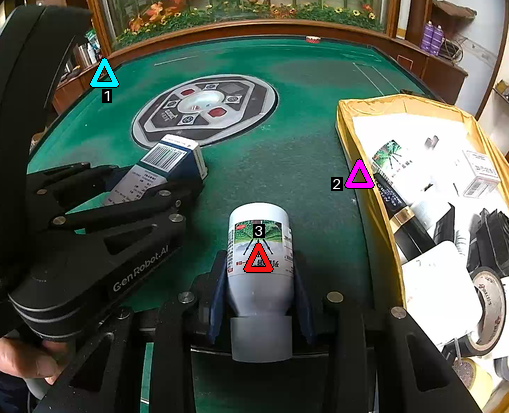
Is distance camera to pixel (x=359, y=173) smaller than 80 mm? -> No.
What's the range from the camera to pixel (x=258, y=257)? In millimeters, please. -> 95 mm.
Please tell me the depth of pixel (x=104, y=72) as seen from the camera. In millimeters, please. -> 959 mm.
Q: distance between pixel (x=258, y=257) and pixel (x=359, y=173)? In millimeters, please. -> 90 mm.
